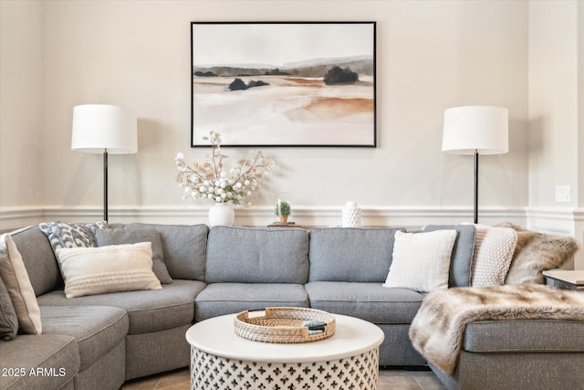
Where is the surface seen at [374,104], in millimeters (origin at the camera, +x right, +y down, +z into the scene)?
(634, -693, 3676)

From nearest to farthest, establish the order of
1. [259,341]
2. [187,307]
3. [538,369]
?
[259,341], [538,369], [187,307]

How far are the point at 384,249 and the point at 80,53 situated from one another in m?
2.74

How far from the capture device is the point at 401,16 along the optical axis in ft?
12.2

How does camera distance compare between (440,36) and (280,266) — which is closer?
(280,266)

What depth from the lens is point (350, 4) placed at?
3709 mm

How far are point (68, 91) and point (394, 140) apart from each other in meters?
2.56

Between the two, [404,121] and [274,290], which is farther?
[404,121]

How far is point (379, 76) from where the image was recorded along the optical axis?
3.71 m

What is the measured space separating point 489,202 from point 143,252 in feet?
8.50

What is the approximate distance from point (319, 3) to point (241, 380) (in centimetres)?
300

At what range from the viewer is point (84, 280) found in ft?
8.41

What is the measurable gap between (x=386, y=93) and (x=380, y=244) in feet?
4.13

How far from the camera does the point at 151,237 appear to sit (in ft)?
10.1

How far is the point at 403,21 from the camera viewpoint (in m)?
3.71

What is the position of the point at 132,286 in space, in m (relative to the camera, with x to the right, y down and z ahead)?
(-0.89, 0.51, 2.67)

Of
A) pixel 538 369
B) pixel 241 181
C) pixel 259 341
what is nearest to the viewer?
pixel 259 341

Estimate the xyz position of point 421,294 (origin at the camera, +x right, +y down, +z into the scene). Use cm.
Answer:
(74, 57, 274)

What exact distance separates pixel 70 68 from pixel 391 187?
2.65m

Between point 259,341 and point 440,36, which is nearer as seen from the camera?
point 259,341

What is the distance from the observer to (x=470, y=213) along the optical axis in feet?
12.1

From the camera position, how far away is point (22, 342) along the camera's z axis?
1708mm

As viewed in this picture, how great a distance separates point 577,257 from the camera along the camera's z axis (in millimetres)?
3102
